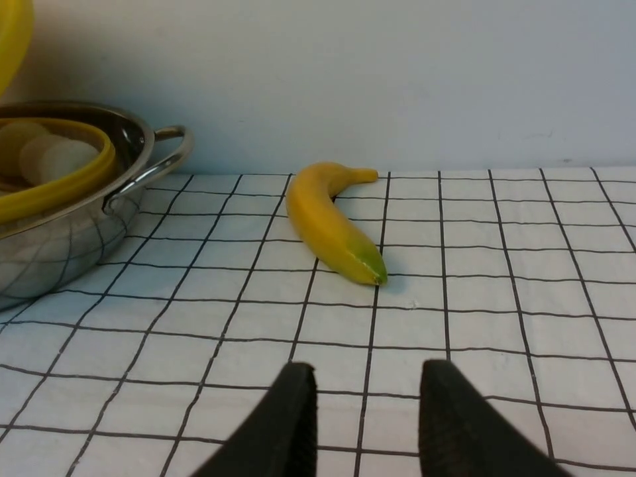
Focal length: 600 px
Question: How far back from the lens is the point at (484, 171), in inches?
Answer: 22.3 in

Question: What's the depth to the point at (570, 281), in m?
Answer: 0.401 m

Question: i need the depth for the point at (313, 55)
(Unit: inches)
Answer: 20.7 in

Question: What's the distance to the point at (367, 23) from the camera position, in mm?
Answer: 506 mm

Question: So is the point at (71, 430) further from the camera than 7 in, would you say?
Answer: Yes

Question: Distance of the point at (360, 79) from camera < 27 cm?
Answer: No

